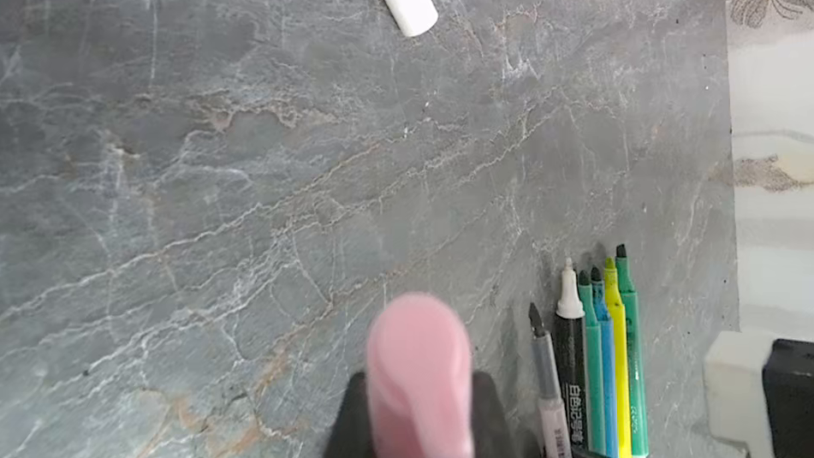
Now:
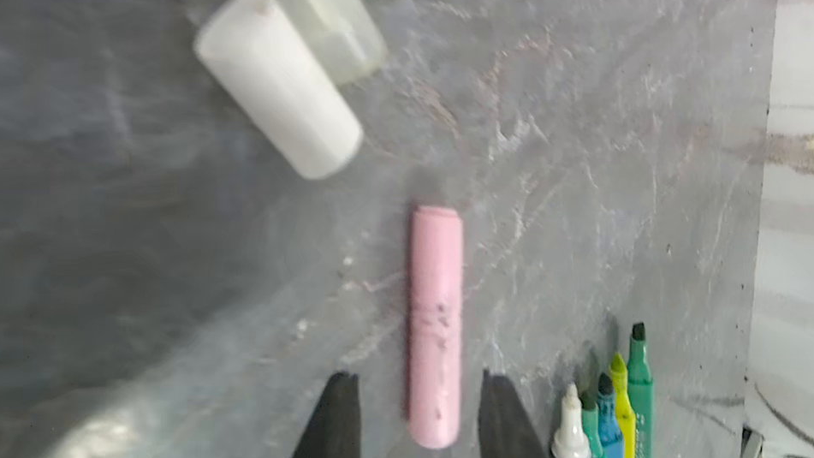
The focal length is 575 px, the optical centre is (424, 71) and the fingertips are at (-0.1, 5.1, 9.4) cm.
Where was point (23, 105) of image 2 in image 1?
out of view
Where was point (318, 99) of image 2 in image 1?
out of view
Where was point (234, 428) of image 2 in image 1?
[376, 171]
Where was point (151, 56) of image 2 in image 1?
out of view
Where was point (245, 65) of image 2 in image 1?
out of view
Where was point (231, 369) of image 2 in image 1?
[375, 136]
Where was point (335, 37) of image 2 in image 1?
out of view
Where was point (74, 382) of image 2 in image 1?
[316, 106]
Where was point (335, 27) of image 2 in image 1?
out of view
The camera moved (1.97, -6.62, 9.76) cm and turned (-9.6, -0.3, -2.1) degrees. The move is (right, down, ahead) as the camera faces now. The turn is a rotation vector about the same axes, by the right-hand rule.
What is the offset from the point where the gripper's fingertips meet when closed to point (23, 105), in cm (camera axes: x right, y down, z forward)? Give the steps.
Same point in image 1: out of view, so can't triangulate
Depth by eye ≈ 8.0 cm
Right of the camera = (x - centre x) · depth / focal length = (23 - 424) · 8.0 / 575 = -5.6 cm
Down from the camera = (y - centre y) · depth / focal length = (105 - 71) · 8.0 / 575 = 0.5 cm
Offset = (right, down, depth) - fingertips = (-5.6, 0.5, 8.0) - (-0.1, 5.1, 9.4) = (-5.5, -4.6, -1.4) cm
Is that point where the fingertips would close? no
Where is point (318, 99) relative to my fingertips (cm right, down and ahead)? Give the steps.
Same point in image 1: out of view, so can't triangulate
Depth by eye ≈ 10.3 cm
Right of the camera = (x - centre x) · depth / focal length = (318 - 424) · 10.3 / 575 = -1.9 cm
Down from the camera = (y - centre y) · depth / focal length = (99 - 71) · 10.3 / 575 = 0.5 cm
Offset = (right, down, depth) - fingertips = (-1.9, 0.5, 10.3) - (-0.1, 5.1, 9.4) = (-1.8, -4.6, 0.9) cm
Is that point where the fingertips would close? no
